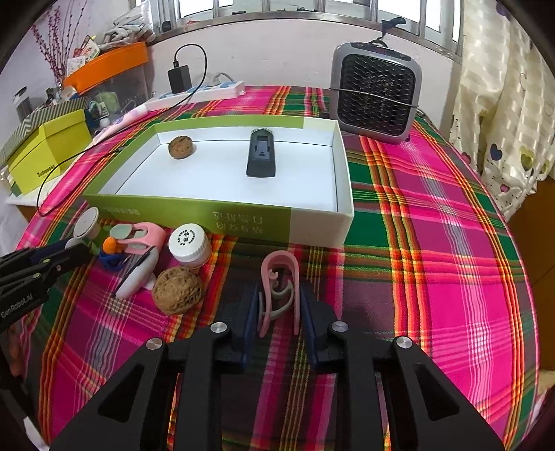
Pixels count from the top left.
Q: From the camera, how far is the green box near (194, 211)?
Options: 27.3 cm | 13.4 cm
A: 13.4 cm
Q: Checking: how far is the white jar near (190, 244) from my camera right now?
Options: 7.9 cm | 12.7 cm | 4.9 cm
A: 12.7 cm
Q: I want the one farther from the camera, the walnut near (178, 290) or point (269, 85).
Options: point (269, 85) | the walnut near (178, 290)
A: point (269, 85)
Q: Can you tell how far the grey heater near (375, 97) is from the camera?
Options: 9.1 cm | 19.9 cm | 6.2 cm | 13.5 cm
A: 19.9 cm
Q: How far away does the pink clip near (279, 292) sit from the point where this was shot?
Options: 12.5 cm | 42.3 cm | 6.8 cm | 23.0 cm
A: 12.5 cm
Q: Which lies at a shorter distance from the camera: point (130, 304) or point (331, 385)?
Options: point (130, 304) | point (331, 385)
A: point (331, 385)
